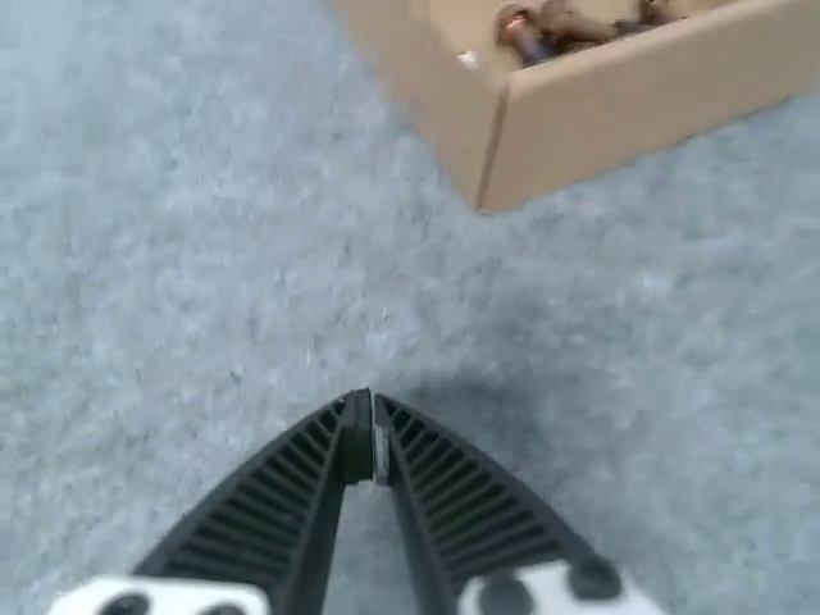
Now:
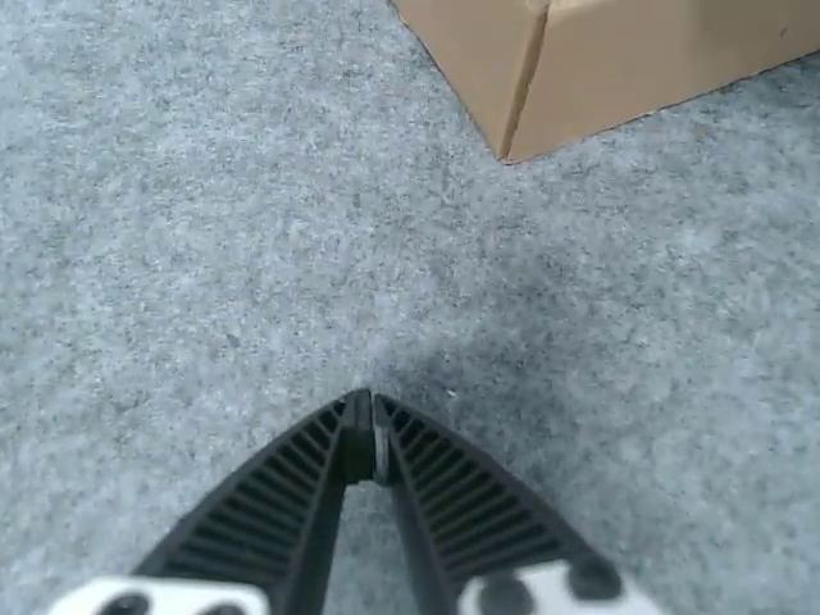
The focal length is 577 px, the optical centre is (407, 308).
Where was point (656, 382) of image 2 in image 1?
[624, 409]
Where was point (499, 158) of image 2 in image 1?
[474, 209]
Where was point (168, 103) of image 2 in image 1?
[175, 163]
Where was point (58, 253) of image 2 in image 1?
[74, 301]
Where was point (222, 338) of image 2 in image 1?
[225, 376]
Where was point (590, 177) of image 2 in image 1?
[557, 227]
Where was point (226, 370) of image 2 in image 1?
[229, 405]
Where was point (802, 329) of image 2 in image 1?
[754, 362]
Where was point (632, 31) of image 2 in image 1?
[587, 101]
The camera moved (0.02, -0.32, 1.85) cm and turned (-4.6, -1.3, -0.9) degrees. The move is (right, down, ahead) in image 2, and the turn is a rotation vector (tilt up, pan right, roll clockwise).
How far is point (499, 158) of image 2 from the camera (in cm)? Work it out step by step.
Same point in image 1: (474, 209)
Lens distortion: small
Corrected for the turn = (474, 209) rotated by (4.6, 1.3, 0.9) degrees = (491, 161)
Disparity in x = 491 − 499 = -8 px, too small to triangulate
Estimated depth ≈ 21.3 cm
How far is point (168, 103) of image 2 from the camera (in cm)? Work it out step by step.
Same point in image 1: (175, 163)
Lens distortion: small
Corrected for the turn = (175, 163) rotated by (4.6, 1.3, 0.9) degrees = (187, 111)
Disparity in x = 187 − 168 = 19 px
Pixels from centre = 187 − 407 = -220 px
Depth = (focal length × move right − pixels from centre × move ahead) ÷ disparity = (577 × 0.02 − (-220) × 1.85) ÷ 19 = (11.54 − (-407)) ÷ 19 = 418.54 ÷ 19 = 22.0 cm
